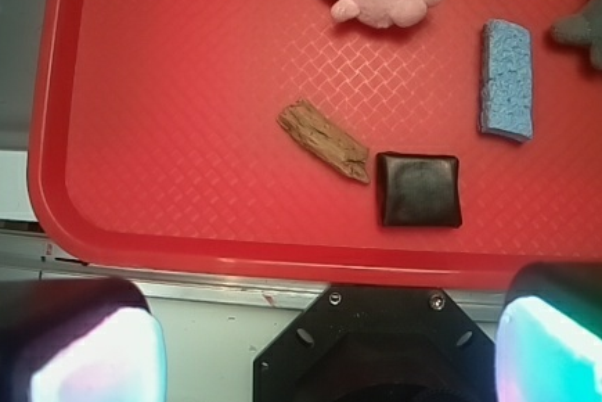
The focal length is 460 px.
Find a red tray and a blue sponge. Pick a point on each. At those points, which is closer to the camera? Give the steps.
Red tray: at (183, 36), depth ≈ 29.8 cm
Blue sponge: at (507, 89), depth ≈ 26.5 cm
Depths: 26.5 < 29.8
Answer: blue sponge
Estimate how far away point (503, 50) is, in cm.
26.7
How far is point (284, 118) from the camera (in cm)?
28.2
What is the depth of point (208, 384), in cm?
27.9
